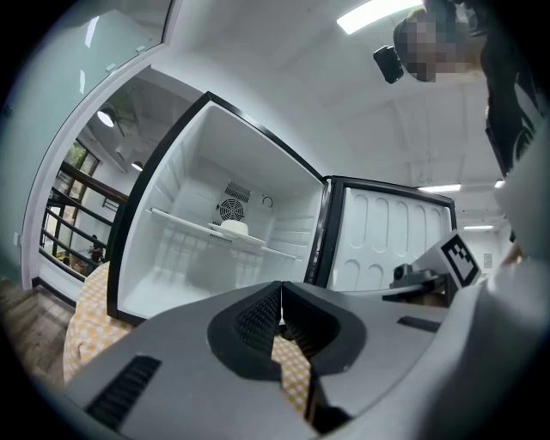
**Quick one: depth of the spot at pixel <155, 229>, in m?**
0.260 metres.

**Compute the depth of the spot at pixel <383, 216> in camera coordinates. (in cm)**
28.7 centimetres.

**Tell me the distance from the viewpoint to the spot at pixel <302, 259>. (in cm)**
34.3 centimetres.

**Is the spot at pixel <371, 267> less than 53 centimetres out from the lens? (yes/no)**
Yes.

